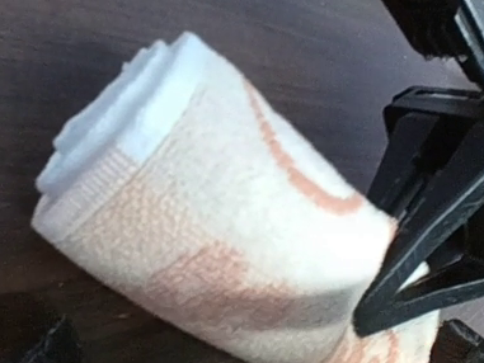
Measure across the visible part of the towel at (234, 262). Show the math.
True size ≈ 5.7 cm
Opposite edges: (179, 327), (323, 159)
Apparent size = √((323 - 179)² + (327 - 159)²) = 221 px
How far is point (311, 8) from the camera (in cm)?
26.3
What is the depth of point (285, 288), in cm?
9.8
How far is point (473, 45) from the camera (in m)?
0.13
